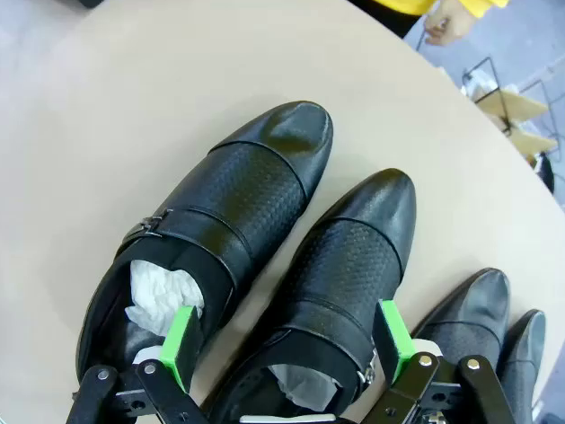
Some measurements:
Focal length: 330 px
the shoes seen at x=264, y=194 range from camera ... 20.9 centimetres
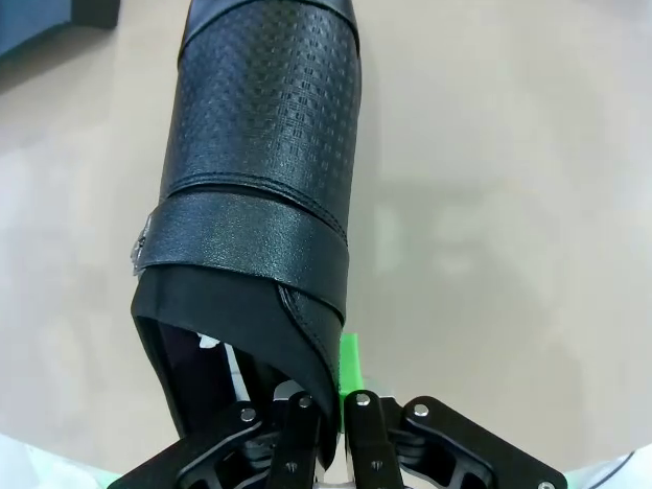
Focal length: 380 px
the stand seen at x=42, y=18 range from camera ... 18.7 centimetres
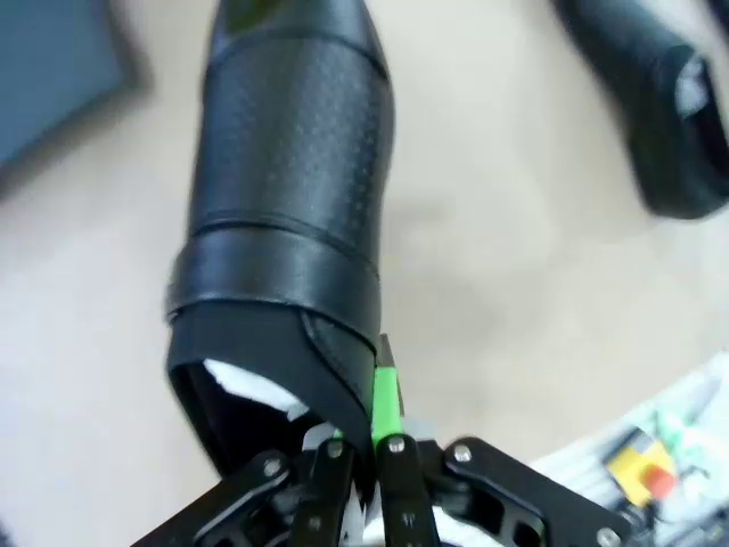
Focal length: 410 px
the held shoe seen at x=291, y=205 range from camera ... 10.8 centimetres
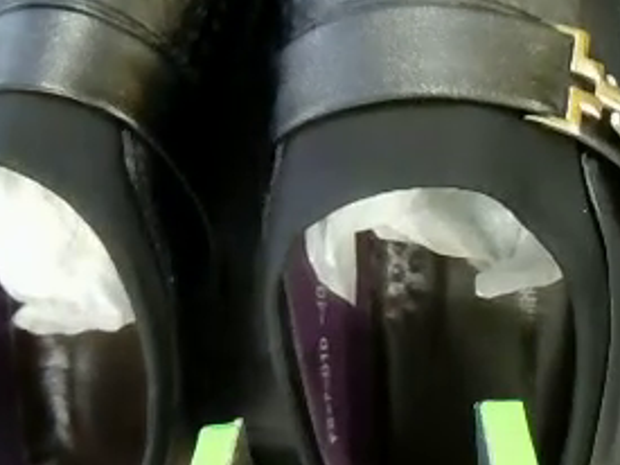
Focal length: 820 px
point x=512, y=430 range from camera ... 13.2 centimetres
